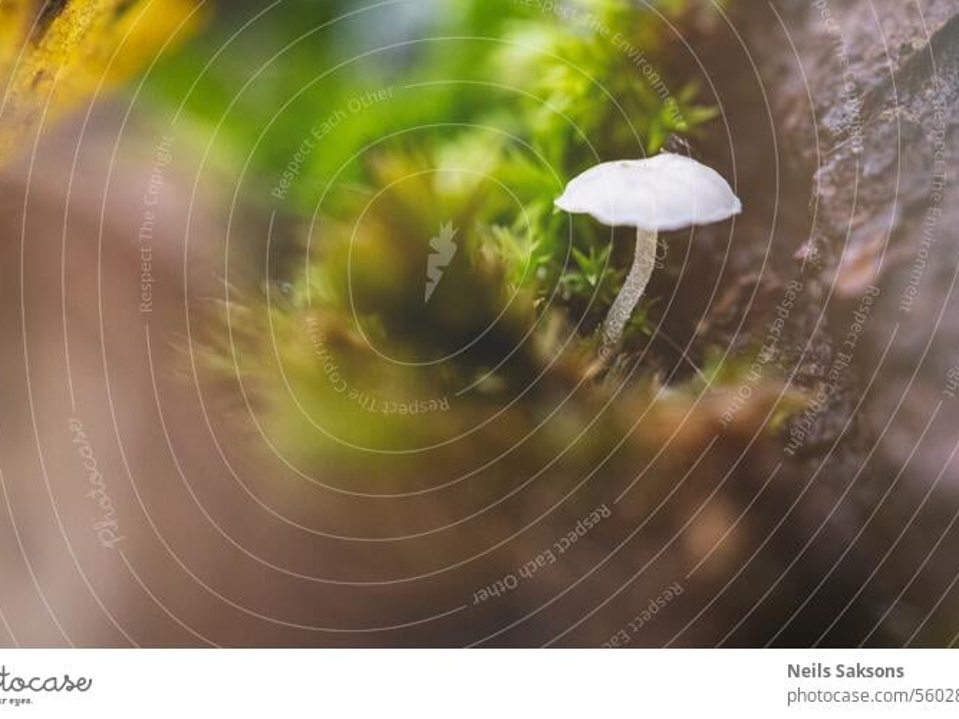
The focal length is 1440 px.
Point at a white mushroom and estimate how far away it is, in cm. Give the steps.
Pixel: (648, 213)
Edge pixels: (603, 350), (688, 158)
Apparent span = √((688 − 603)² + (350 − 158)²) = 210 px
Actual span ≈ 2.1 cm
Depth = focal length × actual span / apparent span = 1440 × 2.1 / 210 = 14.4 cm
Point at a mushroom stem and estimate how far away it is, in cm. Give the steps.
Pixel: (630, 289)
Edge pixels: (605, 353), (653, 230)
Apparent span = √((653 − 605)² + (353 − 230)²) = 132 px
Actual span ≈ 1.3 cm
Depth = focal length × actual span / apparent span = 1440 × 1.3 / 132 = 14.2 cm
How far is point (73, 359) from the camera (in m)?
0.140
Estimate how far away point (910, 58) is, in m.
0.144
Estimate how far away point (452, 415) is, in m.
0.143
